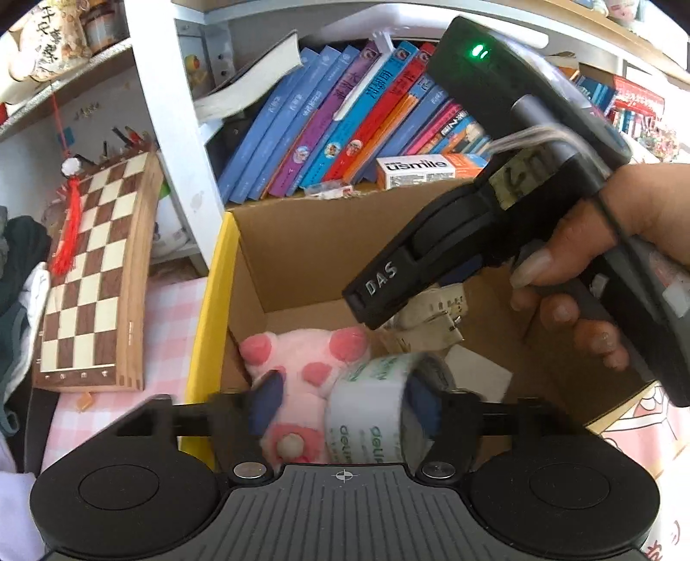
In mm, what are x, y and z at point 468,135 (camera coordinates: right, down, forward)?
(168, -224, 381)

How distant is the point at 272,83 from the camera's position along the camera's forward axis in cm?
27.1

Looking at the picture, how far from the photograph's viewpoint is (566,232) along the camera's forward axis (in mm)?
91

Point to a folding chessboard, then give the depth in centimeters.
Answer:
(91,276), 25.0 centimeters

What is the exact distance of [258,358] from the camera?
19.4 centimetres

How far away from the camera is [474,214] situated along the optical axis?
4.36 inches

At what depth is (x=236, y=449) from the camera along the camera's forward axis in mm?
67

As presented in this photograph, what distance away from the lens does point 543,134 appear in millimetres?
80

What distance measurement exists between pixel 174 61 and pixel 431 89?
0.977 feet

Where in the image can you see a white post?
(177, 121)

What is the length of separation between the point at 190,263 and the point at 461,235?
42.3 cm

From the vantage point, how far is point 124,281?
25.2cm

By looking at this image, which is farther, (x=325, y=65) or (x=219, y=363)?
(x=325, y=65)

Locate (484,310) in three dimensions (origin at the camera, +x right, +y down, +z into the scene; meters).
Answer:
(0.134, 0.012, 0.292)

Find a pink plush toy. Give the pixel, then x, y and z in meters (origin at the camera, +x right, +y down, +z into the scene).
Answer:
(302, 358), at (-0.026, 0.036, 0.189)

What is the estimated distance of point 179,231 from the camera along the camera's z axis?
0.405 meters

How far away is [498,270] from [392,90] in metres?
0.247

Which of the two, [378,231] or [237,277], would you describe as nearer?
[237,277]

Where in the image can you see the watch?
(431,315)

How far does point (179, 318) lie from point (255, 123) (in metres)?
0.246
